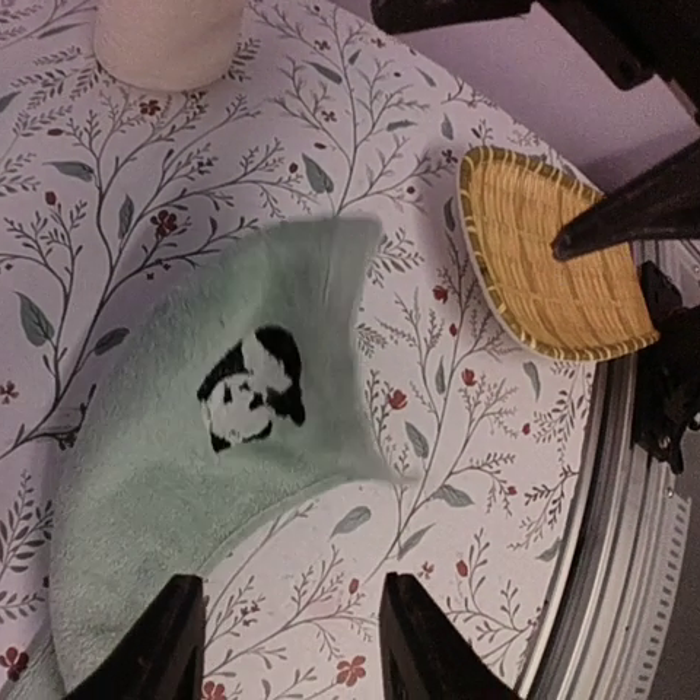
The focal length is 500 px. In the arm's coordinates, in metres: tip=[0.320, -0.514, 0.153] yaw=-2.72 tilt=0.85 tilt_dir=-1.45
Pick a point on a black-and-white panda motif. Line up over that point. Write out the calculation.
Black-and-white panda motif: at (251, 390)
Where the gripper would land: (197, 552)
Error right in the picture ≈ 0.022 m
Error up in the picture ≈ 0.079 m
Picture right, in the arm's axes = (cos(yaw), sin(yaw)) = (cos(-2.72), sin(-2.72)) = (-0.912, -0.409)
Picture up, in the arm's axes = (-sin(yaw), cos(yaw)) = (0.409, -0.912)
Move = error right × picture right + error up × picture up = 0.022 × (-0.912, -0.409) + 0.079 × (0.409, -0.912) = (0.012, -0.081) m
New position = tip + move = (0.320, -0.514) + (0.012, -0.081) = (0.332, -0.595) m
Distance to move = √(0.012² + (-0.081)²) = 0.082 m
Lined up before the move (within 0.02 m)? 0.082 ≥ 0.02, so no
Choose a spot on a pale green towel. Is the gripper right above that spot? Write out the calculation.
Pale green towel: at (228, 416)
Where the gripper would land: (197, 552)
Error right in the picture ≈ 0.011 m
Error up in the picture ≈ 0.065 m
Picture right, in the arm's axes = (cos(yaw), sin(yaw)) = (cos(-2.72), sin(-2.72)) = (-0.912, -0.409)
Picture up, in the arm's axes = (-sin(yaw), cos(yaw)) = (0.409, -0.912)
Move = error right × picture right + error up × picture up = 0.011 × (-0.912, -0.409) + 0.065 × (0.409, -0.912) = (0.017, -0.064) m
New position = tip + move = (0.320, -0.514) + (0.017, -0.064) = (0.337, -0.578) m
Distance to move = √(0.017² + (-0.064)²) = 0.066 m
Lined up (within 0.02 m)? 0.066 ≥ 0.02, so no
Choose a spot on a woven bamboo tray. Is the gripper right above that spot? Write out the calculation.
Woven bamboo tray: at (578, 309)
Where the gripper would land: (197, 552)
Error right in the picture ≈ 0.271 m
Error up in the picture ≈ 0.157 m
Picture right, in the arm's axes = (cos(yaw), sin(yaw)) = (cos(-2.72), sin(-2.72)) = (-0.912, -0.409)
Picture up, in the arm's axes = (-sin(yaw), cos(yaw)) = (0.409, -0.912)
Move = error right × picture right + error up × picture up = 0.271 × (-0.912, -0.409) + 0.157 × (0.409, -0.912) = (-0.183, -0.254) m
New position = tip + move = (0.320, -0.514) + (-0.183, -0.254) = (0.137, -0.768) m
Distance to move = √((-0.183)² + (-0.254)²) = 0.313 m
Lined up (within 0.02 m)? 0.313 ≥ 0.02, so no
